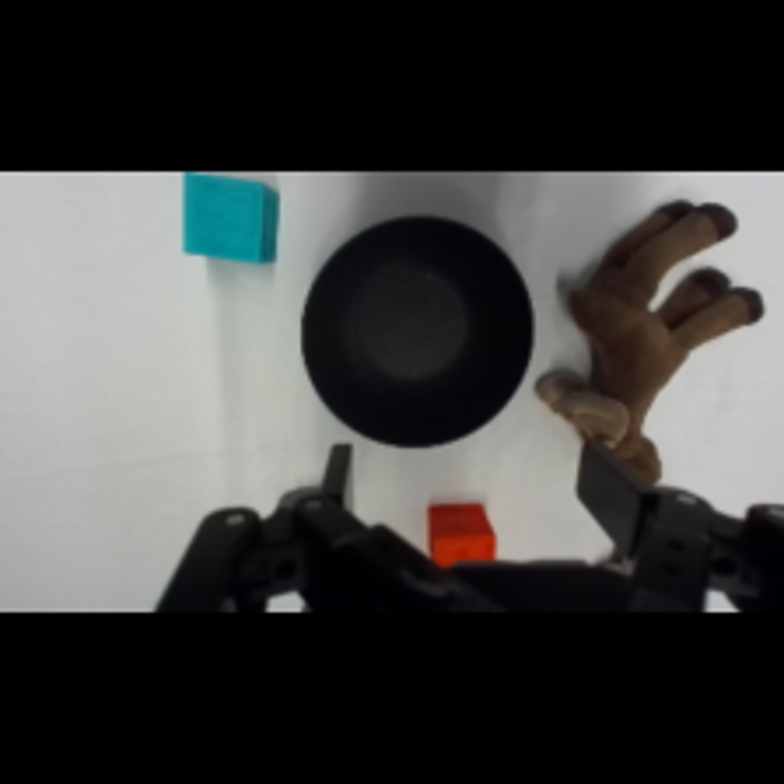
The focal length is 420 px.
For this image, determine the depth of the teal cube. Tell me briefly. Answer: 32 cm or so.
Where along the depth axis is the black bowl, counting from the camera? Tell me briefly. Answer: Estimated at 38 cm.
how wide the black bowl is? Tell me briefly. Answer: Maybe 18 cm.
